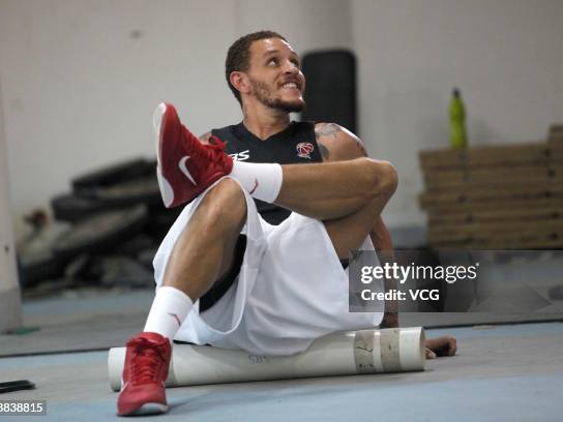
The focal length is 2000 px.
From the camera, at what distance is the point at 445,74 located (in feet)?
61.7

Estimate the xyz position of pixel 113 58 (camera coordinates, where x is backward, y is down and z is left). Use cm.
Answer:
(-1985, -151, 167)

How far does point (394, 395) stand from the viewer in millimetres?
5479

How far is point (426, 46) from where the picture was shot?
18.8m

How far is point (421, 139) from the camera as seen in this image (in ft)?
62.4

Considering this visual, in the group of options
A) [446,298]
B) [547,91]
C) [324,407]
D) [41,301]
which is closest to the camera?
[324,407]

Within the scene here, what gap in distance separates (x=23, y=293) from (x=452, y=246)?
3.81 meters

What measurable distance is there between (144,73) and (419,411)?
594 inches

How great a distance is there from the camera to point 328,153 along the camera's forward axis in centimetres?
719

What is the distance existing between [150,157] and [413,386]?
1438 cm

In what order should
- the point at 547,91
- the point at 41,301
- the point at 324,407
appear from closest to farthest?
the point at 324,407 < the point at 41,301 < the point at 547,91

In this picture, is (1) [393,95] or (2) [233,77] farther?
(1) [393,95]

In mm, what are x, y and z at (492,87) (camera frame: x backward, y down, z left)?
(-18724, -1157, -1970)

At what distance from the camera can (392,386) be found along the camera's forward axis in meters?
5.81

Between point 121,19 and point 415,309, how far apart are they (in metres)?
13.7

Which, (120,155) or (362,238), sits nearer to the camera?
(362,238)

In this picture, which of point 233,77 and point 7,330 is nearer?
point 233,77

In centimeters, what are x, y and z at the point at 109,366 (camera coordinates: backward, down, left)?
(-640, 50, 55)

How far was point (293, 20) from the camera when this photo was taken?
53.5 ft

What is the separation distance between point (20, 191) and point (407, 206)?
4.03m

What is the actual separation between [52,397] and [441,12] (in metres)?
12.7

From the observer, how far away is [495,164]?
1762cm

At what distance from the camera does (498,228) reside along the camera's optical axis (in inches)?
686
